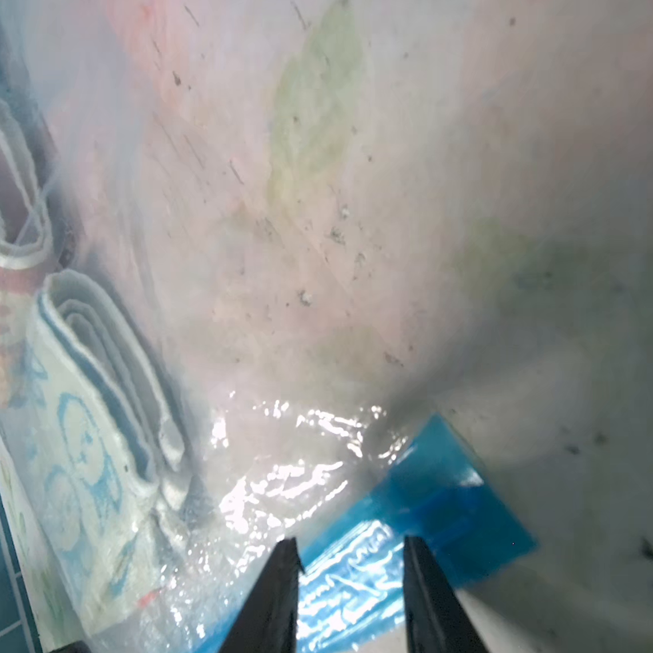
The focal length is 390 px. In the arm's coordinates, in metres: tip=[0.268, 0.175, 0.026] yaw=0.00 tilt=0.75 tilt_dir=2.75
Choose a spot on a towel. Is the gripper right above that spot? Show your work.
Towel: at (108, 463)
Going straight down, the gripper lands at: (379, 523)
Error right in the image ≈ -0.129 m
Error up in the image ≈ -0.019 m, ignoring height (the point only appears above the landing spot because of the viewpoint)
Image right, in the arm's axes = (cos(yaw), sin(yaw)) = (cos(0.00), sin(0.00)) = (1.000, 0.000)
Image up, in the arm's axes = (-sin(yaw), cos(yaw)) = (0.000, 1.000)
Move = error right × image right + error up × image up = -0.129 × (1.000, 0.000) + (-0.019) × (0.000, 1.000) = (-0.129, -0.019) m
Goal = tip + move = (0.268, 0.175) + (-0.129, -0.019) = (0.139, 0.156) m
Distance to move = √((-0.129)² + (-0.019)²) = 0.130 m
Lined up (within 0.02 m)? 0.130 ≥ 0.02, so no
